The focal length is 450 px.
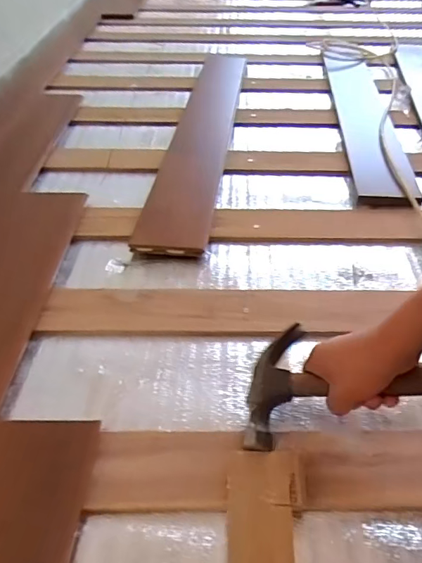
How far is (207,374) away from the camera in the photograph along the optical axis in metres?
0.58

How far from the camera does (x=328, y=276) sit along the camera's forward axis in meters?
0.69

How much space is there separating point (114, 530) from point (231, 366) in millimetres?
223

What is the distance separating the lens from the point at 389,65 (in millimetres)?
1293

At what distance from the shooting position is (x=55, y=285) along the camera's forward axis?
0.70m

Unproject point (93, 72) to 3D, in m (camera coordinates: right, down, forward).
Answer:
(-0.342, -0.612, 1.309)

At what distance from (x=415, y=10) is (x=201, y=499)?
2.04 meters

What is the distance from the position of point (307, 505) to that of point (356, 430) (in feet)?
0.36

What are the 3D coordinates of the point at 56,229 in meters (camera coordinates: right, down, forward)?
(-0.262, -0.090, 0.779)

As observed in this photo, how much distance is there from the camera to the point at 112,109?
1.13 meters

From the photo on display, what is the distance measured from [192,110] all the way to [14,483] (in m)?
0.93

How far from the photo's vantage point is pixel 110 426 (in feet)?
1.72

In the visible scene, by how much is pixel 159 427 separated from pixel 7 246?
0.42 metres

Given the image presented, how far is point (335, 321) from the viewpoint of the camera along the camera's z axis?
627 mm

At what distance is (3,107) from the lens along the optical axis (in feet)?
3.51

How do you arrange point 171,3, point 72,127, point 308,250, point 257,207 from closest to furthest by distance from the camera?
point 308,250, point 257,207, point 72,127, point 171,3

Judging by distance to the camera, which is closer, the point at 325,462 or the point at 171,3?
the point at 325,462

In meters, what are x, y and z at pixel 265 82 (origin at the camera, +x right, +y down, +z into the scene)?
(0.155, -0.564, 1.242)

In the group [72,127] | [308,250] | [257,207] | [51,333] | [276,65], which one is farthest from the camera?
[276,65]

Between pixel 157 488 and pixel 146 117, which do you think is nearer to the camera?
pixel 157 488

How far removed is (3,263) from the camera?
0.73 metres

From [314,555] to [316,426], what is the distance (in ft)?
0.43

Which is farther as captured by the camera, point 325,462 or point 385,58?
point 385,58
